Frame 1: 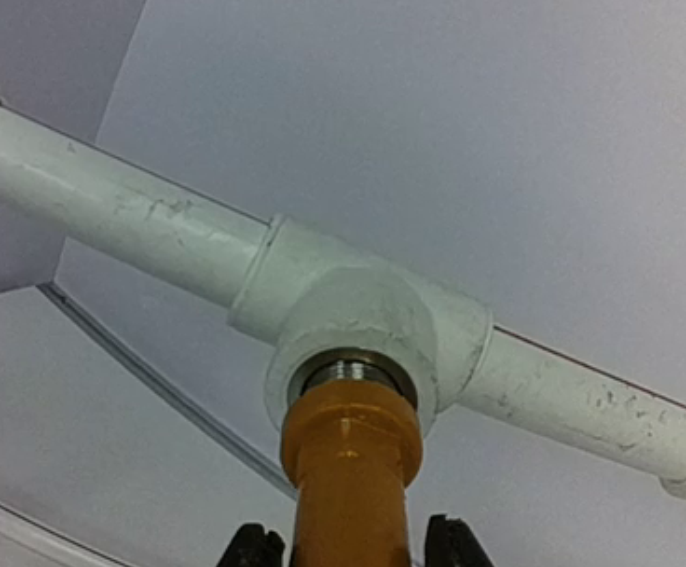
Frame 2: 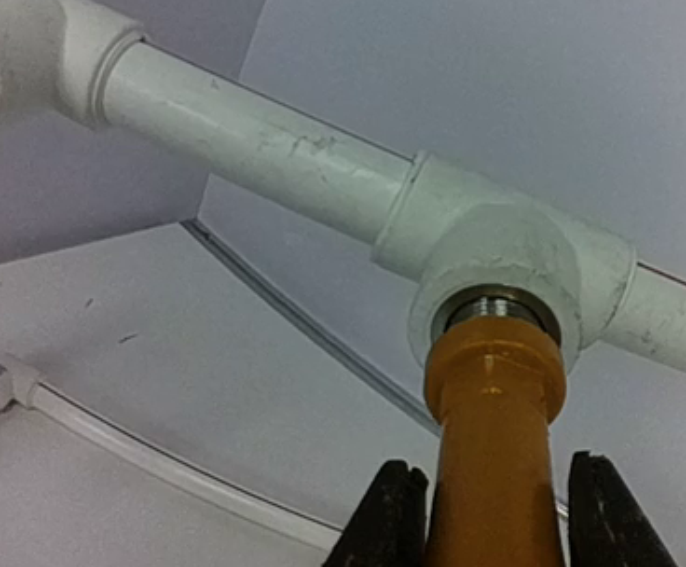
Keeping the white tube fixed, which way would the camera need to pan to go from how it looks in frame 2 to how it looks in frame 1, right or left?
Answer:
Right
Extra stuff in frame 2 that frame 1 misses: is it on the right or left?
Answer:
Left
